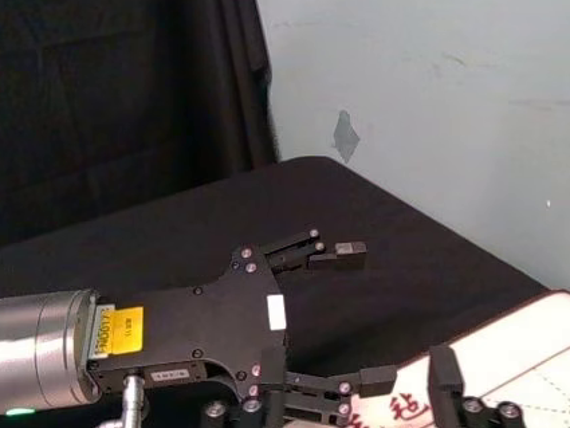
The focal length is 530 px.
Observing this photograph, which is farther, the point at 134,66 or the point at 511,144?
the point at 134,66

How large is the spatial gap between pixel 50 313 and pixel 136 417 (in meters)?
0.061

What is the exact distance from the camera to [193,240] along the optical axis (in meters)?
0.592

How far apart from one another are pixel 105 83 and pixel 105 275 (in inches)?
16.30

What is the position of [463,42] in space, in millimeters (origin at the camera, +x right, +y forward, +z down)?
(160, 457, -154)

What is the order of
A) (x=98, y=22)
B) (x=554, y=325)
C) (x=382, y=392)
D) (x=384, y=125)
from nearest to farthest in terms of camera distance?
(x=382, y=392), (x=554, y=325), (x=384, y=125), (x=98, y=22)

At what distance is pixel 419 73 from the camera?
0.525 m

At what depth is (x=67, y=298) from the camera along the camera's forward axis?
258 mm

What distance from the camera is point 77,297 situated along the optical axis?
0.258 metres

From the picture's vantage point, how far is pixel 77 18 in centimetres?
80.3

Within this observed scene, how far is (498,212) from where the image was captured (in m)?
0.485

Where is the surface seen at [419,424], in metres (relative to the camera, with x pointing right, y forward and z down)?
(0.090, 0.350, 0.141)

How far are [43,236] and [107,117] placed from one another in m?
0.295

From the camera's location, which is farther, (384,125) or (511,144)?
(384,125)

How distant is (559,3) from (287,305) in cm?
32.9

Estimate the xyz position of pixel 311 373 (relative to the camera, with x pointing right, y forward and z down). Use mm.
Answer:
(21, 402, 121)

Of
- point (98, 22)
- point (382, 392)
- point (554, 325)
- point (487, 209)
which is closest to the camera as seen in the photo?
point (382, 392)

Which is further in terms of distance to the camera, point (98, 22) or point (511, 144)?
point (98, 22)

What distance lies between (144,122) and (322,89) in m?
0.342

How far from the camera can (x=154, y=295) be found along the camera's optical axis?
26.8cm

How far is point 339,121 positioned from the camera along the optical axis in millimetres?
697

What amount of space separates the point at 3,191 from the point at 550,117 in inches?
30.47

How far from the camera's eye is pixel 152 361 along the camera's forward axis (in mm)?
247
